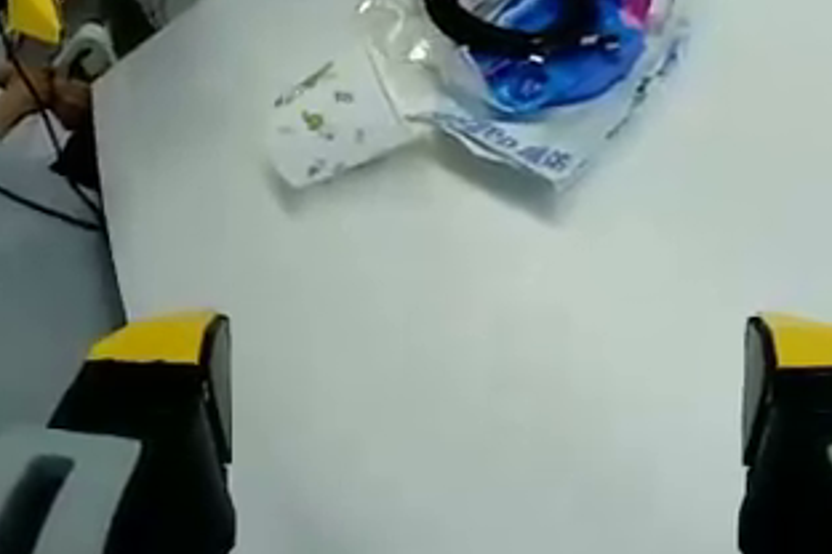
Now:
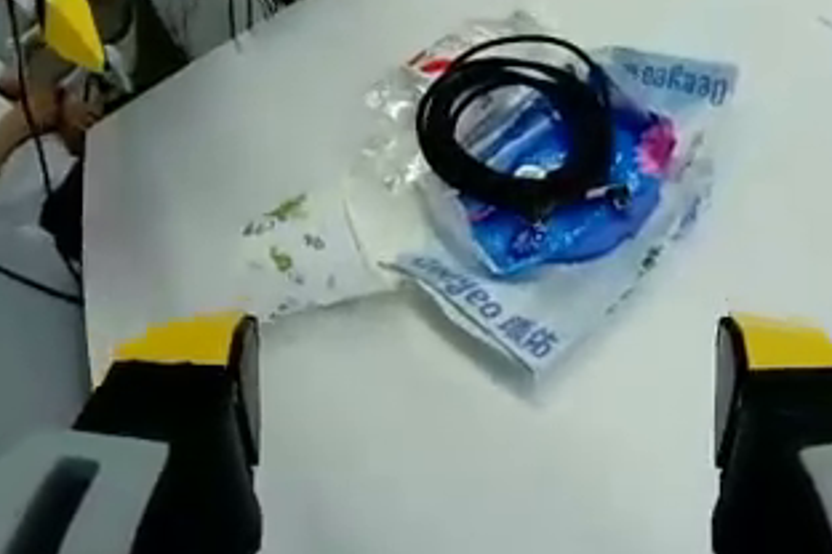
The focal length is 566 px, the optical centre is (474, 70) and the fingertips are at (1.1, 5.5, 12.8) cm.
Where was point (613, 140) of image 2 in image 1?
[598, 2]
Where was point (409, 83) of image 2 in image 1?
out of view
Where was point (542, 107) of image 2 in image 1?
out of view
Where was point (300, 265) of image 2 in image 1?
[330, 122]
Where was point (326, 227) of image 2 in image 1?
[354, 83]
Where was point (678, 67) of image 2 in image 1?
out of view
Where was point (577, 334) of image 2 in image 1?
[586, 154]
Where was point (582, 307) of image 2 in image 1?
[587, 133]
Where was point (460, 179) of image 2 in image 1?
[469, 37]
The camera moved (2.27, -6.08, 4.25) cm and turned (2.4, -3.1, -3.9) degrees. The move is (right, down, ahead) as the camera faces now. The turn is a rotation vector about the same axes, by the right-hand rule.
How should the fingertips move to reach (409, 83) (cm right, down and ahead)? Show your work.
Match in image 1: out of view, so can't triangulate
Estimated depth: about 34.6 cm
Right of the camera = (x - centre x) * depth / focal length = (409 - 474) * 34.6 / 566 = -4.0 cm
Down from the camera = (y - centre y) * depth / focal length = (83 - 70) * 34.6 / 566 = 0.8 cm
From the fingertips = (right, down, depth) - fingertips = (-4.0, 0.8, 34.6) - (1.1, 5.5, 12.8) = (-5.1, -4.7, 21.8) cm
Is that point where the fingertips would close? no
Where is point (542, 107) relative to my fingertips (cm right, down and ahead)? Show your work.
Match in image 1: out of view, so can't triangulate
Estimated depth: about 33.0 cm
Right of the camera = (x - centre x) * depth / focal length = (542 - 474) * 33.0 / 566 = 4.0 cm
Down from the camera = (y - centre y) * depth / focal length = (107 - 70) * 33.0 / 566 = 2.2 cm
From the fingertips = (right, down, depth) - fingertips = (4.0, 2.2, 33.0) - (1.1, 5.5, 12.8) = (2.9, -3.3, 20.2) cm
Is that point where the fingertips would close? no
